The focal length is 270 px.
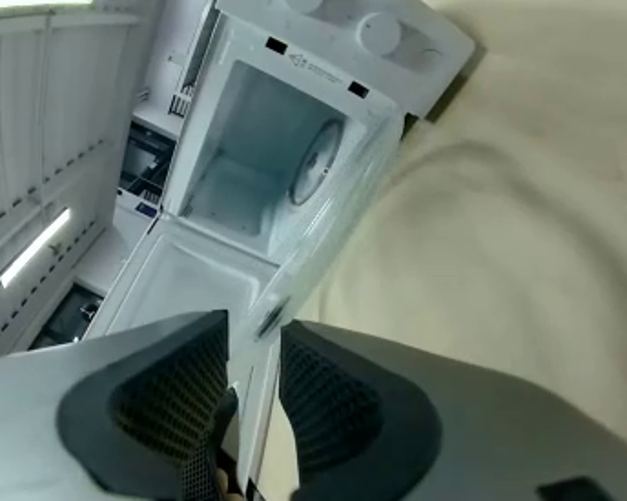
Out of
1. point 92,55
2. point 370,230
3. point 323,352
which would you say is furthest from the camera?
point 92,55

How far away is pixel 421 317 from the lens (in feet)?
0.727

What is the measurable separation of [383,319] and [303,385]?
171 millimetres

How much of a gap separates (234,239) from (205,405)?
39.2 centimetres

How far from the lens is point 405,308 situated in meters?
0.241

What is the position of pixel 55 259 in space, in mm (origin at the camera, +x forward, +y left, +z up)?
(3172, 3901, -377)

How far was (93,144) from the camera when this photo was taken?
2887 mm

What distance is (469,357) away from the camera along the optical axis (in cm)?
17.2

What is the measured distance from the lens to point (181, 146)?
0.321 m

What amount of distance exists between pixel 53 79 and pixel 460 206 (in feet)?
10.482

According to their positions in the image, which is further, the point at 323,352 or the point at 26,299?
the point at 26,299

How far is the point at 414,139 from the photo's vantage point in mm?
305

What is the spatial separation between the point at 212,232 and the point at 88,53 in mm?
3180

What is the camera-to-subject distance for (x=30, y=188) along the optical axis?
1967mm

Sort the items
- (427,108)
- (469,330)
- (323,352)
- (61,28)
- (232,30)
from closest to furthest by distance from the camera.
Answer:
1. (323,352)
2. (469,330)
3. (232,30)
4. (427,108)
5. (61,28)

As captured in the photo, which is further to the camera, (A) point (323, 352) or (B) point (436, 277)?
(B) point (436, 277)

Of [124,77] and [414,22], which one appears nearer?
[414,22]

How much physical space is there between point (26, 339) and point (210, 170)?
14.740 feet

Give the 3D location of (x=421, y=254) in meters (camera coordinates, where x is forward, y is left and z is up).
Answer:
(0.246, -0.095, -0.005)

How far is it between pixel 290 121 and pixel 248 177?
0.539ft

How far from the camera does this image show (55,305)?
3.134 m

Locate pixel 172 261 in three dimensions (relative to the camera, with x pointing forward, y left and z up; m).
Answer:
(0.395, 0.216, -0.024)

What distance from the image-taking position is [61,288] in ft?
10.306
